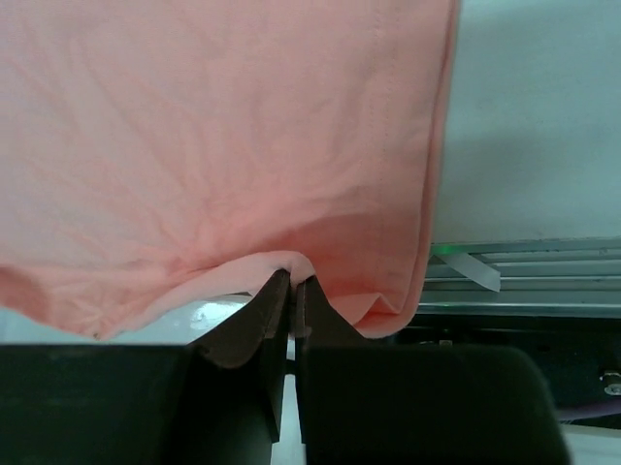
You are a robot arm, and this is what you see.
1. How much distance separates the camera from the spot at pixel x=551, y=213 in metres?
0.165 m
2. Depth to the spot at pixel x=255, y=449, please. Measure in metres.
0.078 m
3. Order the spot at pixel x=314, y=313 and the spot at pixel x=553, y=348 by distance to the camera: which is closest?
the spot at pixel x=314, y=313
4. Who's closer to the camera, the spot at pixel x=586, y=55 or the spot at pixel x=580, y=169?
the spot at pixel x=586, y=55
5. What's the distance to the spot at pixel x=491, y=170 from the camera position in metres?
0.160 m
